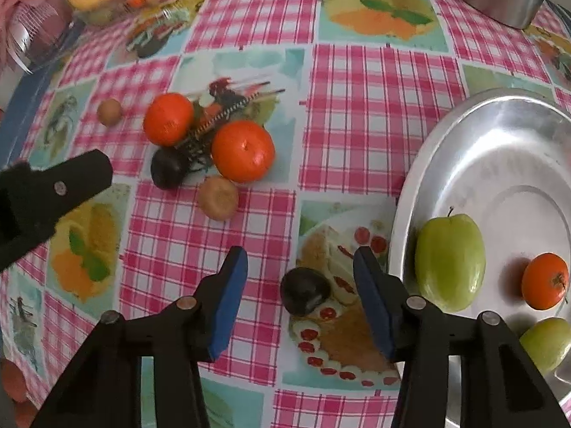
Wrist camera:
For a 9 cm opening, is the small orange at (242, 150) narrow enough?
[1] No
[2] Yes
2

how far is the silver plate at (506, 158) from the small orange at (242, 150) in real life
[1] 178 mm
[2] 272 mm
1

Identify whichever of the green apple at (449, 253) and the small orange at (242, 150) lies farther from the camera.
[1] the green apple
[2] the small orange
2

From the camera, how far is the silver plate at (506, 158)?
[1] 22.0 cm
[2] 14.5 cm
2

